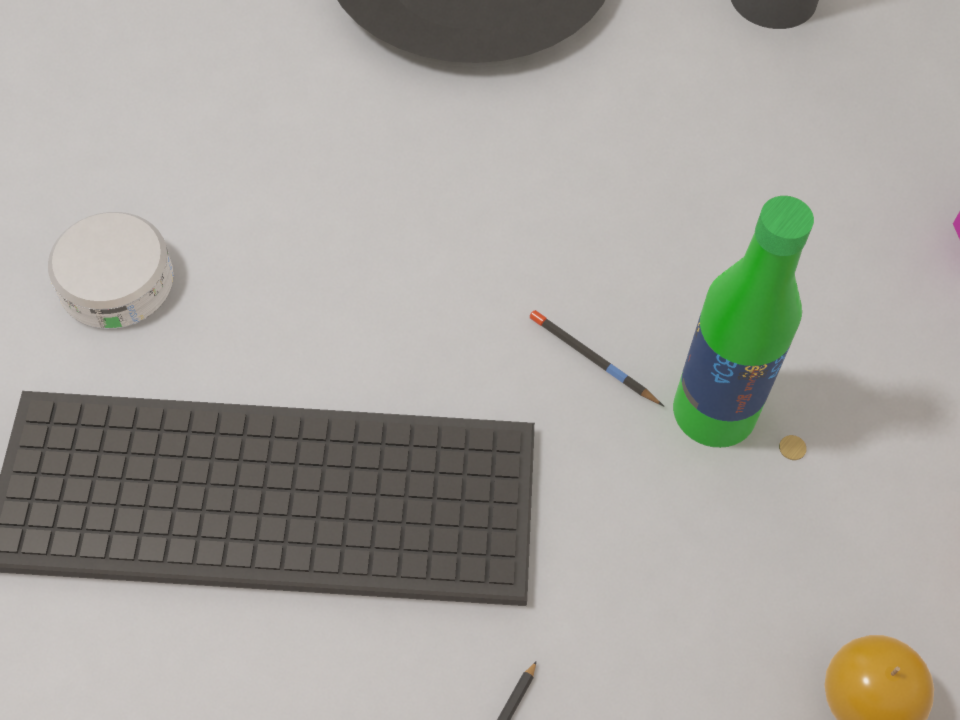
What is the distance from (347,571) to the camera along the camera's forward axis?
86.7 centimetres

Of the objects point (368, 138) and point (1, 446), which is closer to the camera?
point (1, 446)

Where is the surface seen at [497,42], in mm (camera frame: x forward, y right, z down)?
(1108, 14, -263)

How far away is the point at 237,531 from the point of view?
34.61 inches

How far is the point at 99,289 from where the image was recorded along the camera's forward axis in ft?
3.12

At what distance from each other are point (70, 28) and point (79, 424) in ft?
1.26

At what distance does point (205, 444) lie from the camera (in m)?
0.91

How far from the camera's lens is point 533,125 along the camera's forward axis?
1080 millimetres

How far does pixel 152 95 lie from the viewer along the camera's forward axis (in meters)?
1.09

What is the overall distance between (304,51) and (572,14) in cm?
22.6

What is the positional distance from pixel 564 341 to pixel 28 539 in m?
0.39

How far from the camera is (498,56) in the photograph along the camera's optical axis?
3.573 ft

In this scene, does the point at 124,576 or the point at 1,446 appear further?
the point at 1,446

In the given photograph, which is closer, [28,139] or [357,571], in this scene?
[357,571]

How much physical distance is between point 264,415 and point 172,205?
0.691 ft

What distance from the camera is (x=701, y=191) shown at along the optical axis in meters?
1.05

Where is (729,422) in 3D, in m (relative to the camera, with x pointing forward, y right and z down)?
(0.905, 0.169, 0.042)

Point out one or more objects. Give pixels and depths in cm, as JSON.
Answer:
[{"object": "bottle", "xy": [745, 330], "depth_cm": 81.2}, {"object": "pencil", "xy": [593, 356], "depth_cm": 96.4}]
